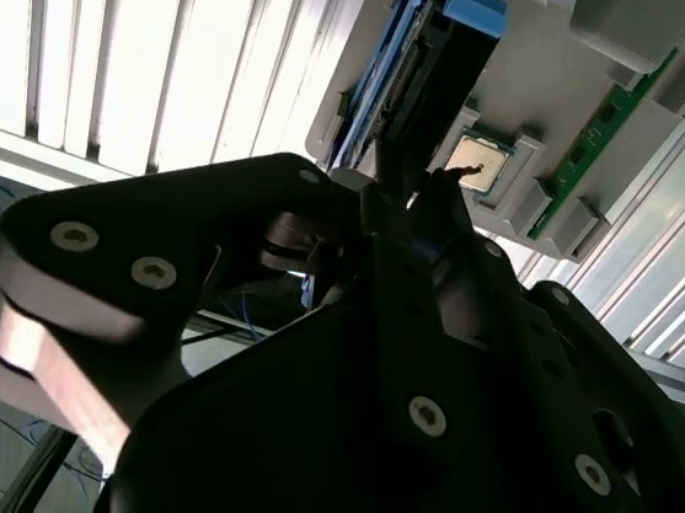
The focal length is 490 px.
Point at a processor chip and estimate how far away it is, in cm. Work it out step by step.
Pixel: (480, 153)
Endpoints: (453, 150), (497, 175)
Size in pixels = √((497 − 453)² + (175 − 150)²) = 51 px
Actual size ≈ 3.3 cm
Depth = focal length × actual size / size in pixels = 490 × 3.3 / 51 = 31.7 cm
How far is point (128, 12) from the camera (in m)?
0.28
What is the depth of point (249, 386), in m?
0.07
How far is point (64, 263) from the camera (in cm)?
6.6
